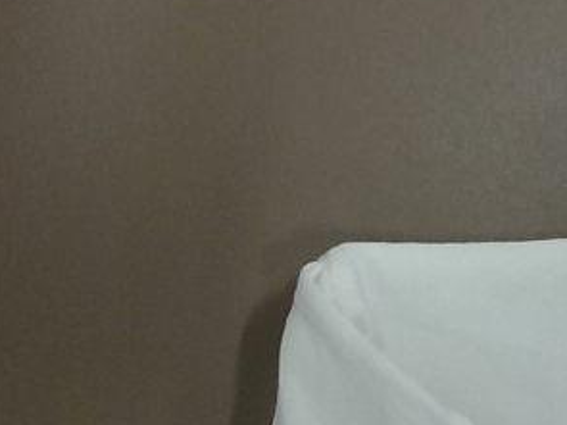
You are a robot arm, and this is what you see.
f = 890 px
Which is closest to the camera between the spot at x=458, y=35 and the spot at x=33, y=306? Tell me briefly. The spot at x=33, y=306 is nearer the lens.
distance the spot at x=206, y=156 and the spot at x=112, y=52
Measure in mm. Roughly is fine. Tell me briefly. Around 36 millimetres.
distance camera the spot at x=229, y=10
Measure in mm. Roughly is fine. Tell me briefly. 246 millimetres.
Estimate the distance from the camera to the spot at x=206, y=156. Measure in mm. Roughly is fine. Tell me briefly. I'd estimate 231 millimetres.
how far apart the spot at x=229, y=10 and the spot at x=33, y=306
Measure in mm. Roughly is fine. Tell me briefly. 94 millimetres or so.
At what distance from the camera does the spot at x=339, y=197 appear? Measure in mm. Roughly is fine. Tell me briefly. The camera is 237 millimetres from the spot at x=339, y=197.
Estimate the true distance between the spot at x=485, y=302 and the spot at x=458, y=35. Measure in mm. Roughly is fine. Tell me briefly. Roughly 83 millimetres in a straight line.
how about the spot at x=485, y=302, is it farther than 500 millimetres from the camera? no
